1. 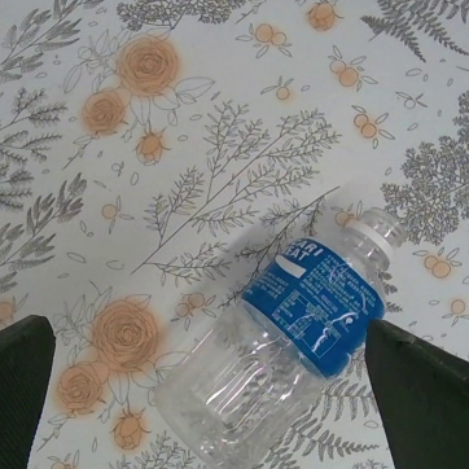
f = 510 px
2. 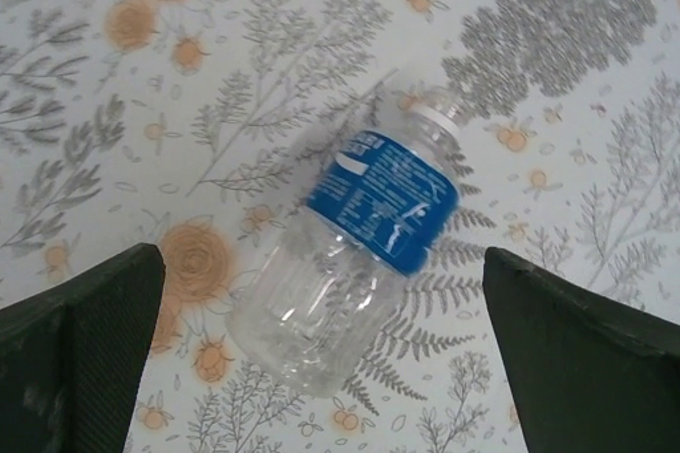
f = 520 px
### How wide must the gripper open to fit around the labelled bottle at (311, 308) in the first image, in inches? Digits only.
2.5

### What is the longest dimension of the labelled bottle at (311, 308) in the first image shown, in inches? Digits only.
6.6

